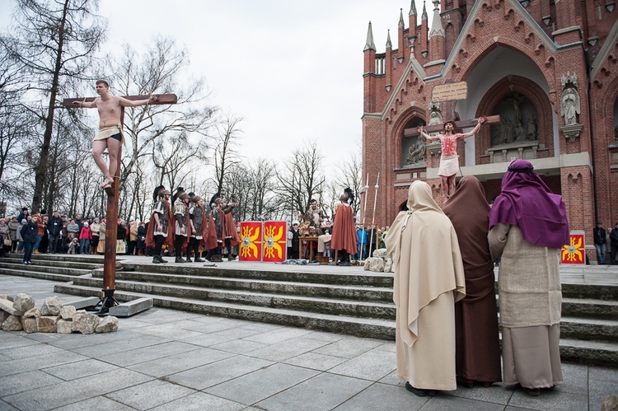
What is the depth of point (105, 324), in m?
5.828
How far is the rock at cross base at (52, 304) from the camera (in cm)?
590.6
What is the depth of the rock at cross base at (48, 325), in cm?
572.3
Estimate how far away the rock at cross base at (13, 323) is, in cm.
579.7
